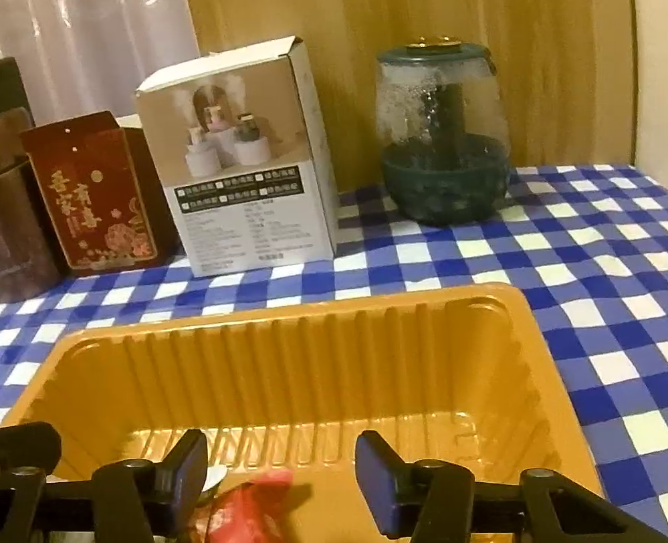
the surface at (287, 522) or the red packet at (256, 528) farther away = surface at (287, 522)
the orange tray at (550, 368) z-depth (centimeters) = 20
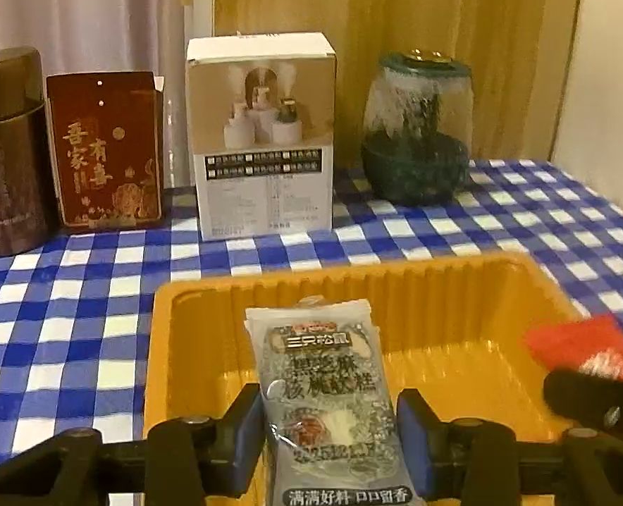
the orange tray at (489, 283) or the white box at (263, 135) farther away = white box
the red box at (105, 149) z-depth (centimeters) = 48
